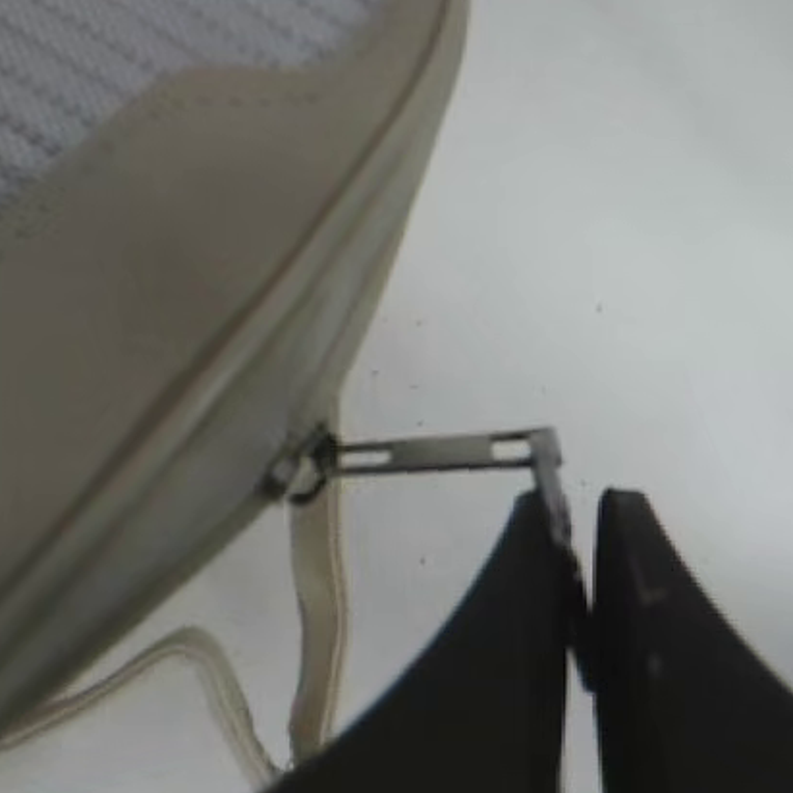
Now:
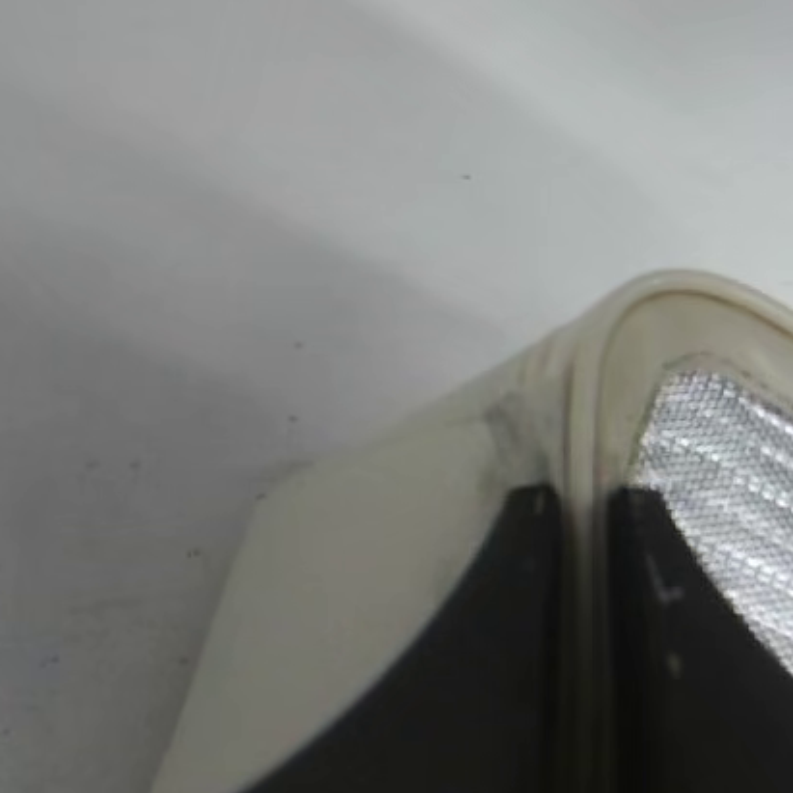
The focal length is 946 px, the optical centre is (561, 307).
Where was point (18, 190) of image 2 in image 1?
out of view
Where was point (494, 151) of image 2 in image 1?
out of view
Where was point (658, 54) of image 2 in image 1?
out of view
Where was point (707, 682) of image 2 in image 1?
on the gripper
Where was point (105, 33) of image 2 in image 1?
out of view
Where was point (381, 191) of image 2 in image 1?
out of view
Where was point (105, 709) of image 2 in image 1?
out of view
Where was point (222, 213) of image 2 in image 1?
out of view
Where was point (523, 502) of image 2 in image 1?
on the gripper
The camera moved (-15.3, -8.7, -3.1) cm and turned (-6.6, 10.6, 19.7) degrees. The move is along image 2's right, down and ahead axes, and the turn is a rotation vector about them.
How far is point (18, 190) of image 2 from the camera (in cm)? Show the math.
Same point in image 1: out of view, so can't triangulate
Depth: about 23.7 cm
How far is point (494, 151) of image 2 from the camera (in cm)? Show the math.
Same point in image 1: out of view, so can't triangulate
Depth: about 30.3 cm
